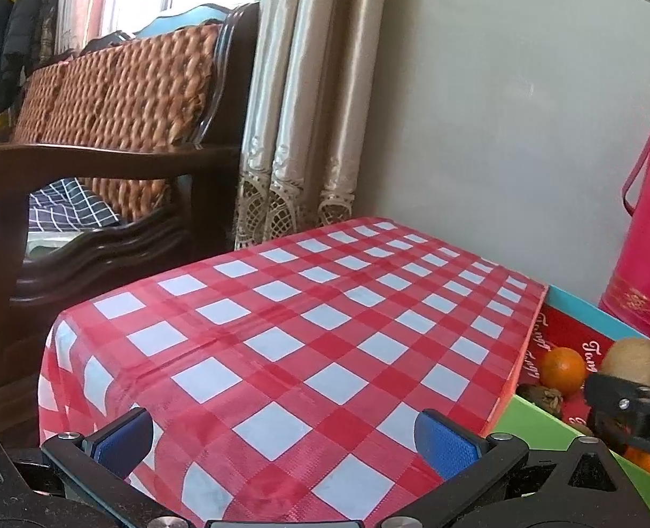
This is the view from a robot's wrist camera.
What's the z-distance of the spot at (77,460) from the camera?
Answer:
6.9 centimeters.
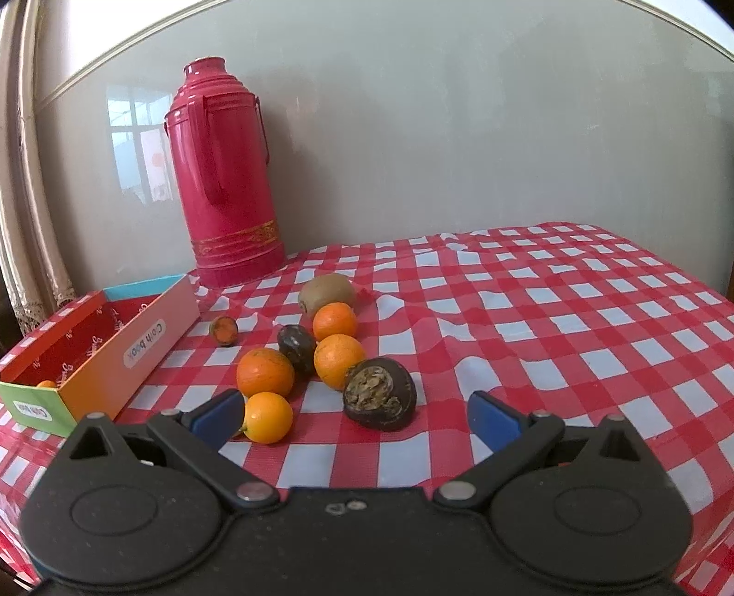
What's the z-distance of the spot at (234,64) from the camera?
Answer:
48.5 centimeters.
